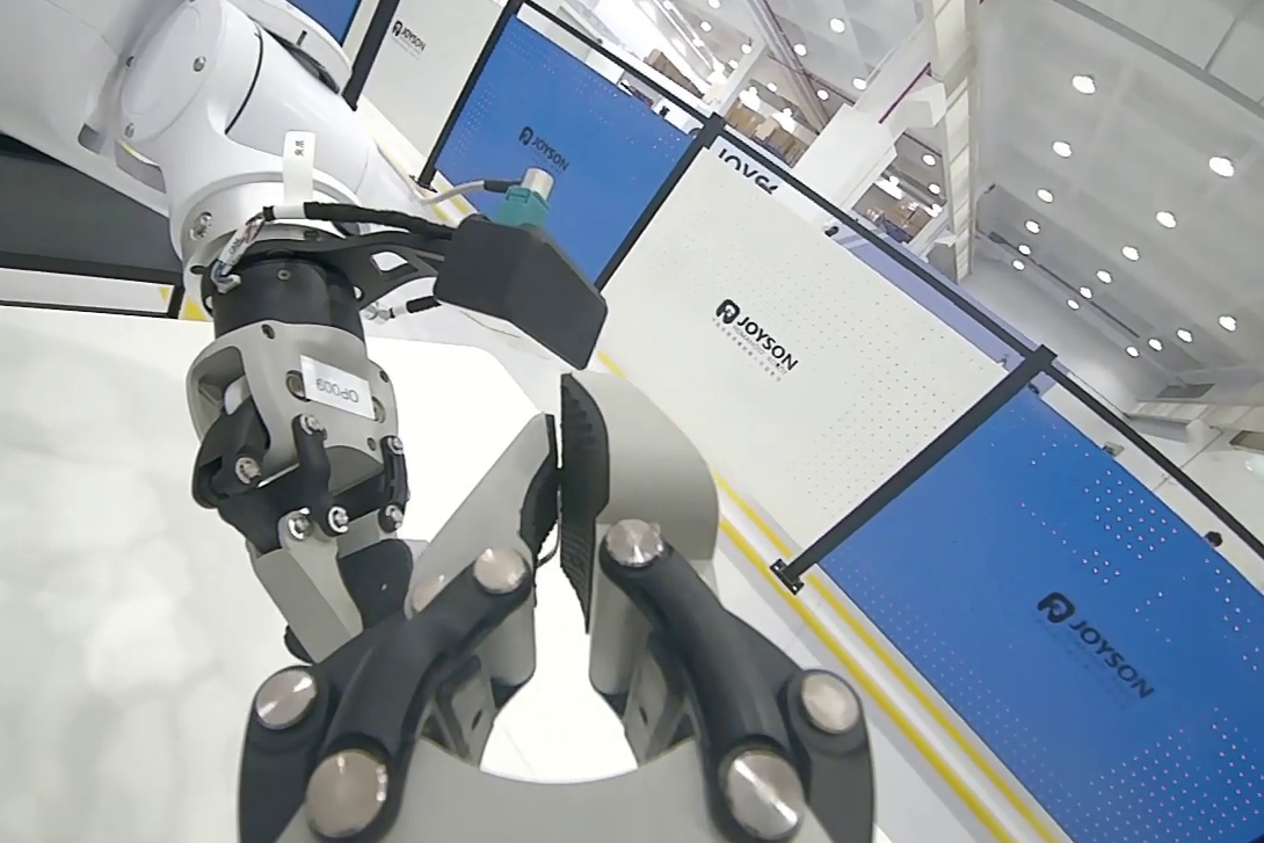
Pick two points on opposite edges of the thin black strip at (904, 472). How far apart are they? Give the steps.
Real size ≈ 99.3 cm
Opposite edges: (783, 580), (1045, 347)
Size in pixels = sqrt((1045 - 783)^2 + (580 - 347)^2) = 351 px
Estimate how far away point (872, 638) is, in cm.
173.8
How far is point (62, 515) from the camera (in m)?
0.304
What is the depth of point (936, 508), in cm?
158.2
